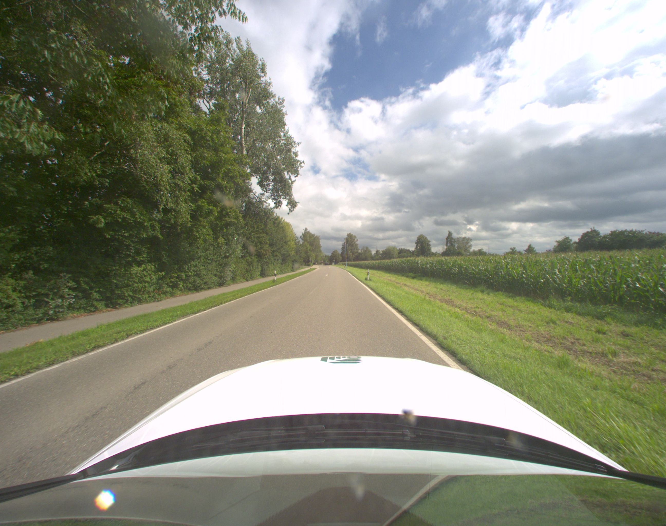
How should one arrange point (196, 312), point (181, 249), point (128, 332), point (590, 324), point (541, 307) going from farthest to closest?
point (181, 249) → point (541, 307) → point (196, 312) → point (590, 324) → point (128, 332)

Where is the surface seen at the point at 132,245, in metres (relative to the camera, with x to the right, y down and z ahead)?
(-9.74, -0.75, 11.81)

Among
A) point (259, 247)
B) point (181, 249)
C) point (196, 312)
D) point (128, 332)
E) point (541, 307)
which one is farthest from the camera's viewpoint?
point (259, 247)

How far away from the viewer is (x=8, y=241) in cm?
699

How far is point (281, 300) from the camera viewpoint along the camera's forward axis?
33.7 ft

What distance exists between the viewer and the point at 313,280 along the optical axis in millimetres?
22013

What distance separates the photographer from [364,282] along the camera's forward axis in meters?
18.4

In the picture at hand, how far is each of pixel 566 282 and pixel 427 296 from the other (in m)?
5.13

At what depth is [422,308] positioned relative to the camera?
801 cm

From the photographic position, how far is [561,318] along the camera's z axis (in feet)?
23.7

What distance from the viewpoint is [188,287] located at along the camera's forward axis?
16.7 m

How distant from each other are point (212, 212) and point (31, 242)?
6221 mm

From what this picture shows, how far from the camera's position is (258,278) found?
31.2m

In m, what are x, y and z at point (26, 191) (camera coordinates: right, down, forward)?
(-8.61, -1.92, 6.89)

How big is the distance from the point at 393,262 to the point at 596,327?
108 ft

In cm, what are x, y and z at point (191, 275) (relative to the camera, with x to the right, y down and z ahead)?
(-985, 96, 1676)

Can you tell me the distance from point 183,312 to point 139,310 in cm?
396

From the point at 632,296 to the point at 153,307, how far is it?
17.4 metres

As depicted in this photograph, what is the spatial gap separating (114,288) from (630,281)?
18426mm

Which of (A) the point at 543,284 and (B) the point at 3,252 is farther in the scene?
(A) the point at 543,284

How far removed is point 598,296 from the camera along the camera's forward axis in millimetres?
8492

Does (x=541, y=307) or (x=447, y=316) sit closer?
(x=447, y=316)
